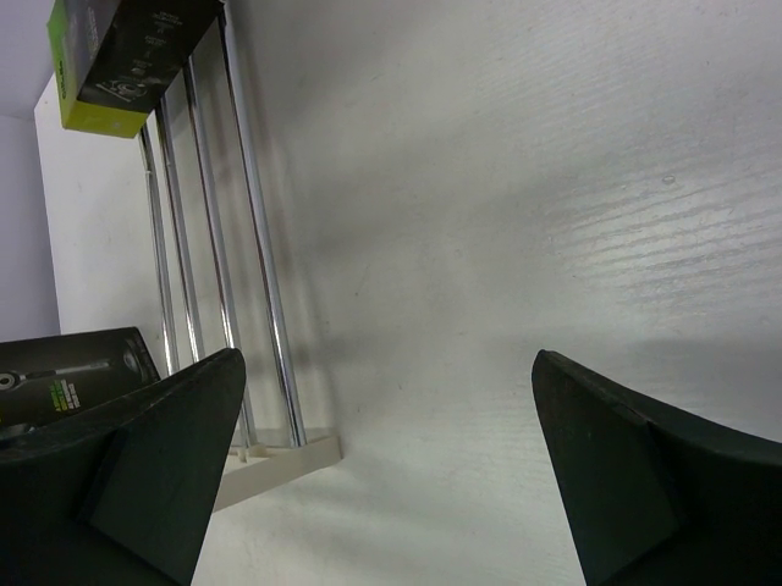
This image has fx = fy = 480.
Imagine arms parked at each side of the frame. Which arm, right or left, would need to stretch more to reach the box at pixel (120, 51)?
A. right
B. left
A. right

After turning this image 90 degrees to the left, is the box at pixel (120, 51) in the bottom or top half?
A. bottom
B. top
A. bottom

